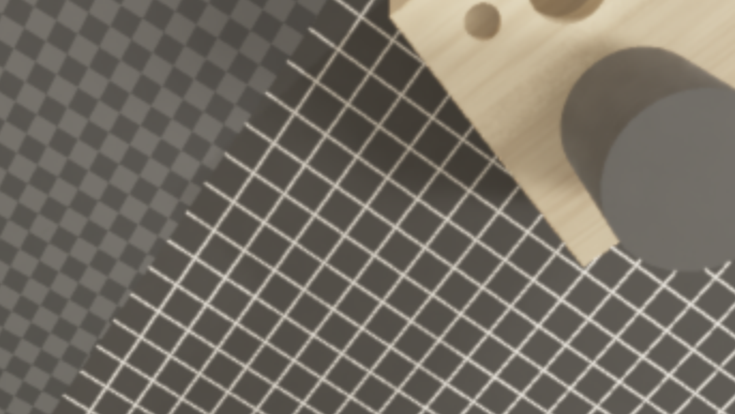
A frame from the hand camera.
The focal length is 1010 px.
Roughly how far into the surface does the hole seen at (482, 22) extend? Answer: about 0.7 cm
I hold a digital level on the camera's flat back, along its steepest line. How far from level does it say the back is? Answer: about 17°
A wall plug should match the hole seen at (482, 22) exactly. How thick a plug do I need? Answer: about 1.1 cm
